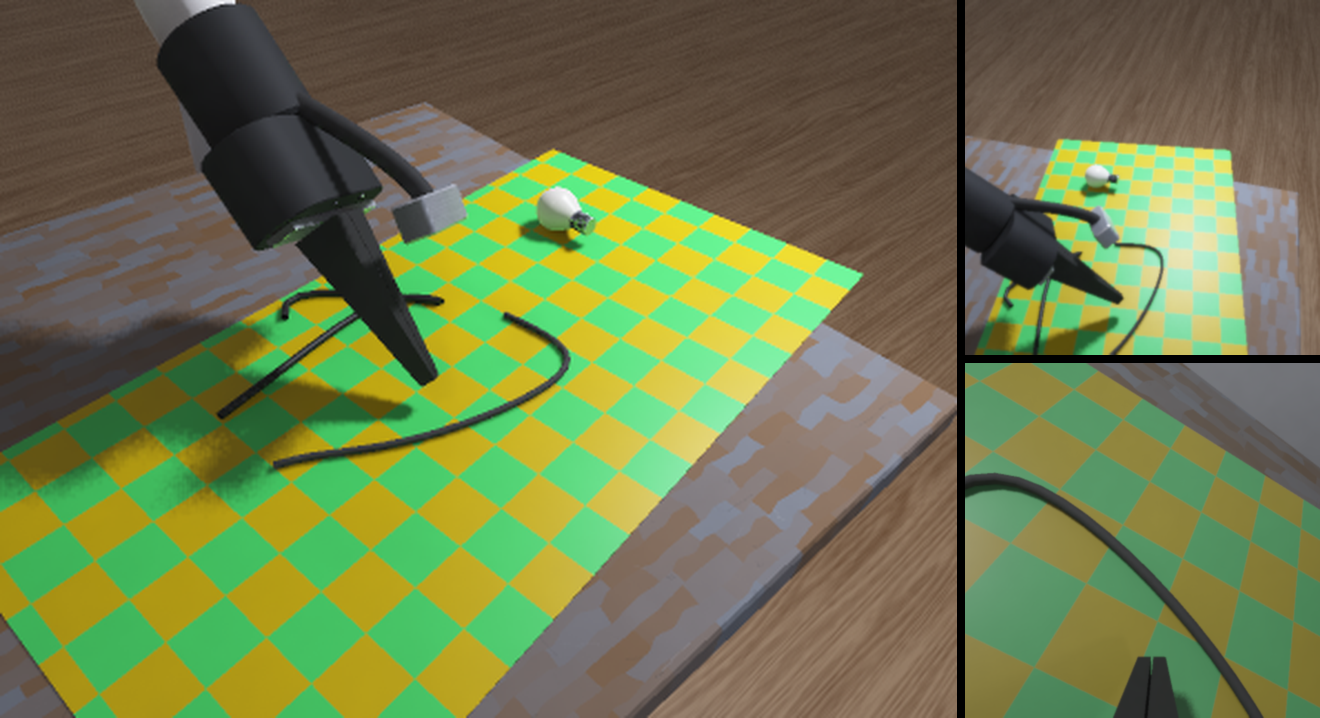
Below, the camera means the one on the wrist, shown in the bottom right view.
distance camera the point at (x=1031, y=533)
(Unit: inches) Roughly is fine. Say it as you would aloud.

five inches

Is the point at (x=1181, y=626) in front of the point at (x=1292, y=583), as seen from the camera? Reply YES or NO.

YES

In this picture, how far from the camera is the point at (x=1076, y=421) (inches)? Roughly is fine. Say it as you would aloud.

six inches

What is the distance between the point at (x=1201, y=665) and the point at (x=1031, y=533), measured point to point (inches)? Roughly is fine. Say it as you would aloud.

four inches

